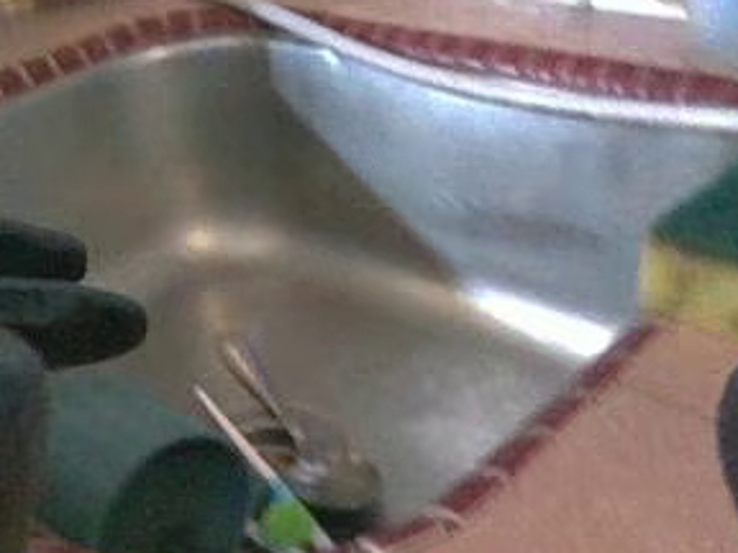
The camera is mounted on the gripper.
The estimated depth of the point at (178,75) from the camera is 0.605 m.
Comparing the point at (695,47) with the point at (664,444), the nearer to the camera is the point at (664,444).
Comparing the point at (221,395) with the point at (716,80), the nearer to the camera is the point at (716,80).
The camera sees the point at (470,328) at a depth of 0.559 m.
The distance separating the point at (249,129) and the point at (664,444) is roughly 0.412 m.
The image puts the point at (249,129) at a depth of 0.614 m.
distance from the point at (695,47) to the point at (221,395) is roughly 0.290 m
The distance separating the point at (716,80) and the point at (470,328) is roughly 0.187 m.
